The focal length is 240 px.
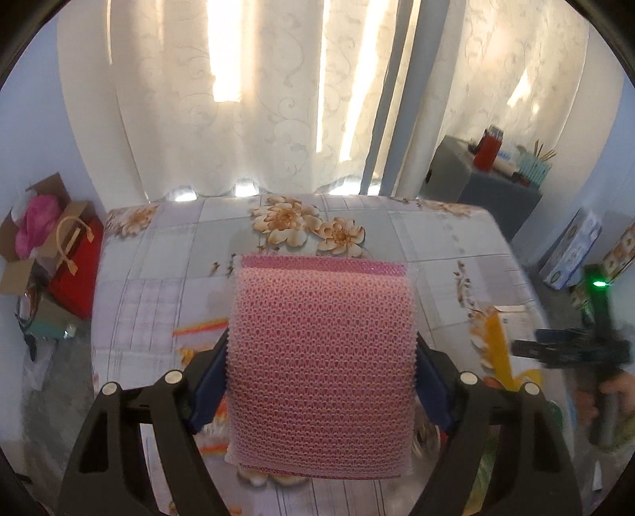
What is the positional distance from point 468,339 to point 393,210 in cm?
22.3

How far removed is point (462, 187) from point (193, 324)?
91.2 centimetres

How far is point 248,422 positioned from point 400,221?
0.34 metres

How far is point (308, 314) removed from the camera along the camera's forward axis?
0.10 m

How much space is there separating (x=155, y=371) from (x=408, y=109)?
0.94m

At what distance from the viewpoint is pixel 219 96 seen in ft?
2.01

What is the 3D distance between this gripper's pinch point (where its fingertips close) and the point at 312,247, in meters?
0.19

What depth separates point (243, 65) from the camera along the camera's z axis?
0.54 metres

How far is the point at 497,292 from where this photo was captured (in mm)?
292

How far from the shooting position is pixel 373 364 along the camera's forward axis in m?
0.09

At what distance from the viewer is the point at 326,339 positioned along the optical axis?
9.4 centimetres

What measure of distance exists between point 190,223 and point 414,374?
34.4 cm

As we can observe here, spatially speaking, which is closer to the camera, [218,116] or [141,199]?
[218,116]

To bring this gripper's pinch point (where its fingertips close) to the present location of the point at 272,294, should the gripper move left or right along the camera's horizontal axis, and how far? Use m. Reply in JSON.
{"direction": "left", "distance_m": 0.019}

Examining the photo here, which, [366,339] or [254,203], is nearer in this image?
[366,339]

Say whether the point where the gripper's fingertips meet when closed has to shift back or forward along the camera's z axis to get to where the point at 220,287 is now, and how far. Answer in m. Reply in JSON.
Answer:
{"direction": "forward", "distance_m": 0.136}

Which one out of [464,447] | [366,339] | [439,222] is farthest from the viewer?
[439,222]

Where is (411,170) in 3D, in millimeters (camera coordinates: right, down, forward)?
(373, -378, 858)

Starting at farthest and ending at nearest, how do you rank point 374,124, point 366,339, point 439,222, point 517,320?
point 374,124 → point 439,222 → point 517,320 → point 366,339

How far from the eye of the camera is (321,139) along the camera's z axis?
2.714 feet

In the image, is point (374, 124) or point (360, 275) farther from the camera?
point (374, 124)

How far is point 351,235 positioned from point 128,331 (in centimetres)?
31.4

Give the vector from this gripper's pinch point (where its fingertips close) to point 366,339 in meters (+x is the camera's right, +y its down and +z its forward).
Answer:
(0.020, -0.005, -0.037)

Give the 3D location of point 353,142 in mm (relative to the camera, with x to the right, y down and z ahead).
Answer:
(144, -487, 859)

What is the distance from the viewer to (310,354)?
92 millimetres

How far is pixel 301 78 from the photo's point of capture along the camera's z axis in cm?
59.4

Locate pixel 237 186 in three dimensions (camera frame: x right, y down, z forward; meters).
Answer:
(-0.318, -0.322, 0.909)
